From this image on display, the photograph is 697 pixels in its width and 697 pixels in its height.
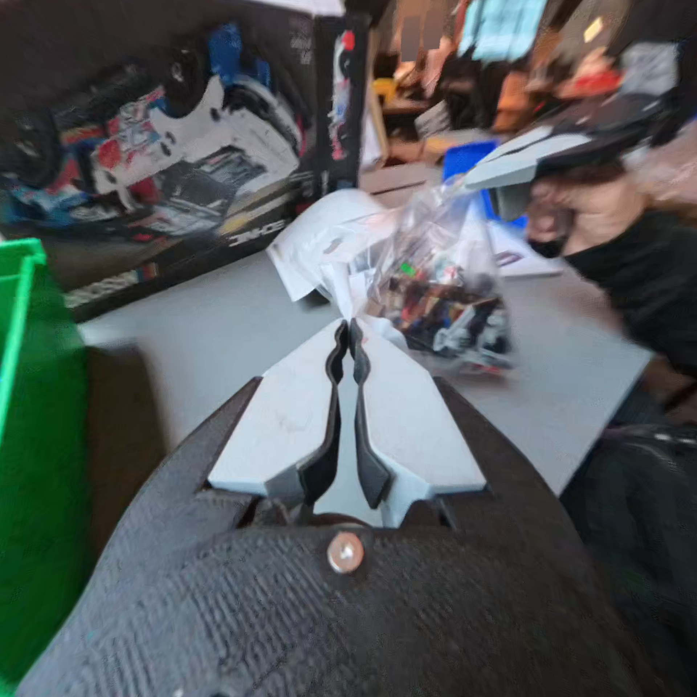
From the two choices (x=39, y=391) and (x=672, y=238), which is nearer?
(x=39, y=391)

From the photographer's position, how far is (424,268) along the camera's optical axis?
0.218 meters

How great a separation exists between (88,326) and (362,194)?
390 millimetres

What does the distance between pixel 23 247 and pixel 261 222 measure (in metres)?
0.267

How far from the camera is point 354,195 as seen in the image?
437mm

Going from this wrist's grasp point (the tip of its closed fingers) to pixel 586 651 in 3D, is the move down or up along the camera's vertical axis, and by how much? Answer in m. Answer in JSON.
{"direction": "down", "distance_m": 0.056}

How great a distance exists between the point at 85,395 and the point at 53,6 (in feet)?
0.953

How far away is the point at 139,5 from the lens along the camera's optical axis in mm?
246

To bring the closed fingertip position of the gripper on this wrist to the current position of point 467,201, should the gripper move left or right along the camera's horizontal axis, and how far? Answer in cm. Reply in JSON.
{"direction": "right", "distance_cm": 10.0}

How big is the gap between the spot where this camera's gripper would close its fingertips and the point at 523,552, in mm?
117

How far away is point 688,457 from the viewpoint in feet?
0.729

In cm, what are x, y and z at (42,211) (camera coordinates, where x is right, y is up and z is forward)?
(-27.0, 12.1, 25.8)

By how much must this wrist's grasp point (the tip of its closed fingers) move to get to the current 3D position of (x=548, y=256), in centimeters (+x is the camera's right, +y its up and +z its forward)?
(21.9, 8.6, 16.8)

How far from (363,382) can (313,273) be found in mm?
276

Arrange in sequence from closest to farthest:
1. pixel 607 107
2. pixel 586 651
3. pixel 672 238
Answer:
pixel 586 651 → pixel 607 107 → pixel 672 238

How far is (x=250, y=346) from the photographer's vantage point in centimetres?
30.6

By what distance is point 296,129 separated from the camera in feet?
1.349

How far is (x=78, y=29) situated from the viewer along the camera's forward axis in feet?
0.745

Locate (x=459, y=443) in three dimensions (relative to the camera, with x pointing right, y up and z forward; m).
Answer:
(0.028, -0.024, 0.073)

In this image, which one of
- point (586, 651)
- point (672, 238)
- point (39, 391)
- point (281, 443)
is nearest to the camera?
point (586, 651)

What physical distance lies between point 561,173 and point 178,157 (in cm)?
37.9

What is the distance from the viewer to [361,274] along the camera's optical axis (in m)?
0.198

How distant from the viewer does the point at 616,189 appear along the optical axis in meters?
0.248

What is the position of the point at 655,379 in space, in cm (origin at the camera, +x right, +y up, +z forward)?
(97.1, -9.9, 92.4)

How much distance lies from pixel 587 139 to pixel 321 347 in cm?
28.0

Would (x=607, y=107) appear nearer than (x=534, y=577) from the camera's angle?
No

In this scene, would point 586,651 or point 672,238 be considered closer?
point 586,651
